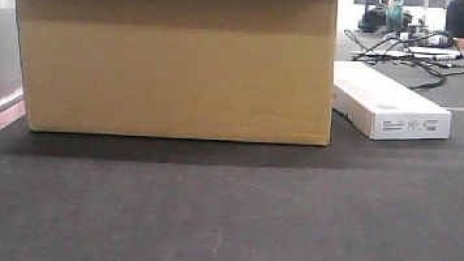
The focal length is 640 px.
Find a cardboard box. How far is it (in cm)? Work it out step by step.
Location: (133, 51)
Edges: (20, 44), (332, 61)
Size in the image = √((332 − 20)² + (61 − 44)²) = 312 px
Real size ≈ 44.4 cm
Distance = focal length × real size / size in the image = 640 × 44.4 / 312 = 91.1 cm
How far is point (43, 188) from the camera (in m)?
0.749
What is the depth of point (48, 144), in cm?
91.7
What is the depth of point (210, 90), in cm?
95.5
